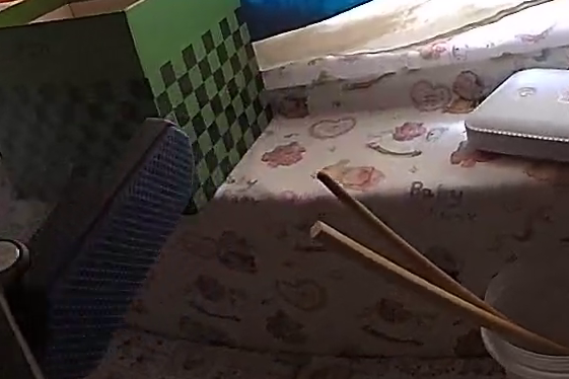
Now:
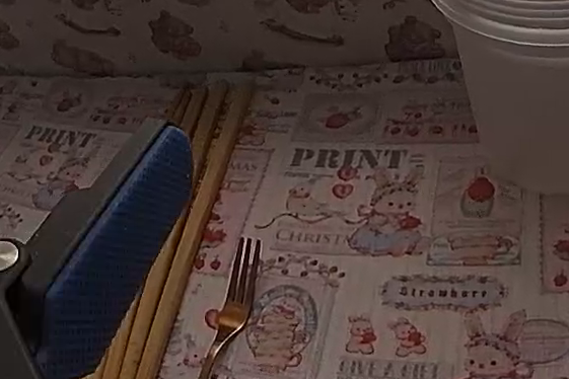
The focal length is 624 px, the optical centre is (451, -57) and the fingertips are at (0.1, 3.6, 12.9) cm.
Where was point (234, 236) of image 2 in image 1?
out of view
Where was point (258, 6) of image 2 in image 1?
[356, 316]
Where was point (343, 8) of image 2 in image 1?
[422, 322]
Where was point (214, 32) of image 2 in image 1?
[320, 330]
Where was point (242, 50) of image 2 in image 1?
[342, 343]
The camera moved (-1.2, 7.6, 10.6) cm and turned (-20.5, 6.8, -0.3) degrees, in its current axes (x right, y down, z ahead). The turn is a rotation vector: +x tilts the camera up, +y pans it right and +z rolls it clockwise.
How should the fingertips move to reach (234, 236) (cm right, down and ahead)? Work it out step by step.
Same point in image 1: out of view, so can't triangulate
Estimated depth ~ 23.1 cm
Right of the camera ~ -9.2 cm
Down from the camera ~ 12.4 cm
From the fingertips = (right, down, depth) - fingertips = (-9.2, 12.4, 23.1) - (0.1, 3.6, 12.9) = (-9.3, 8.8, 10.2) cm
Between the fingers? no
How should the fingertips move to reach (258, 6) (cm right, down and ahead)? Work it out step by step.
Same point in image 1: (356, 316)
Lens distortion: too large to triangulate
Estimated depth ~ 30.3 cm
Right of the camera ~ -9.8 cm
Down from the camera ~ 3.2 cm
From the fingertips = (right, down, depth) - fingertips = (-9.8, 3.2, 30.3) - (0.1, 3.6, 12.9) = (-9.9, -0.4, 17.4) cm
Between the fingers? no
